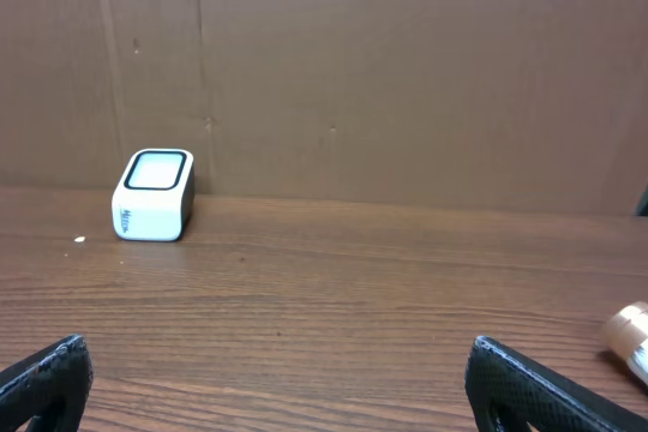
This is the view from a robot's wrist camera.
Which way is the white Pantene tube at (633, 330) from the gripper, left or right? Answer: right
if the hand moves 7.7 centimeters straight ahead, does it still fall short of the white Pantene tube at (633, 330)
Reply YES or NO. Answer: YES.
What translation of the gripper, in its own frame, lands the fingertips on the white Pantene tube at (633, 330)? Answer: Right by 28.6 centimeters, down by 14.3 centimeters, forward by 17.5 centimeters.
